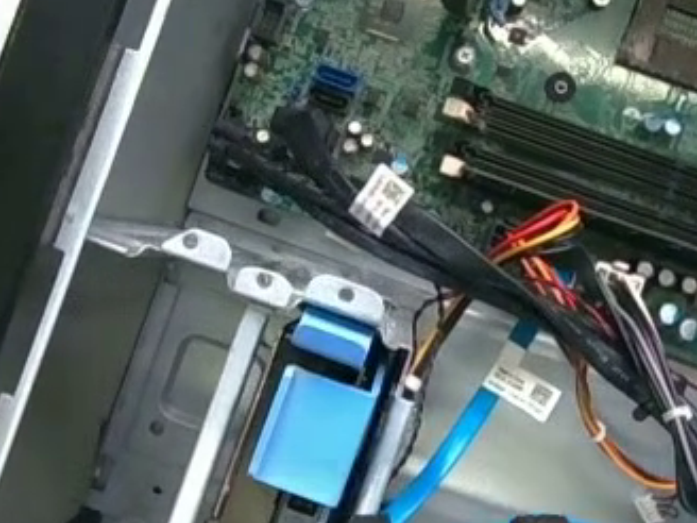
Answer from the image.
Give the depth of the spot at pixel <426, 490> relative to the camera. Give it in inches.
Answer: 10.8 in.
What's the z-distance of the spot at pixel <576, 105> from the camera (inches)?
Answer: 12.6 in.
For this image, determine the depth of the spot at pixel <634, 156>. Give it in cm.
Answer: 31.0 cm.
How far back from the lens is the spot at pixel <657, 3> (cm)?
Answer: 31.5 cm.
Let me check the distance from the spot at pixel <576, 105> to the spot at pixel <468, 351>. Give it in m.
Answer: 0.106 m.
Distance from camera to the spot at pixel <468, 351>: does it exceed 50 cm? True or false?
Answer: False.
